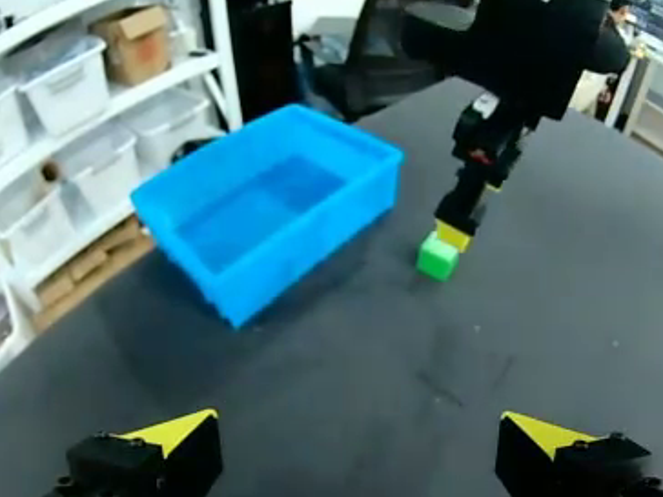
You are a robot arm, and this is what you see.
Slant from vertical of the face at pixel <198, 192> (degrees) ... 5 deg
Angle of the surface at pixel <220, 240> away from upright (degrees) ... 87 deg
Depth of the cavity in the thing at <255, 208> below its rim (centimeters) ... 6.9 cm
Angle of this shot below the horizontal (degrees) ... 47 deg
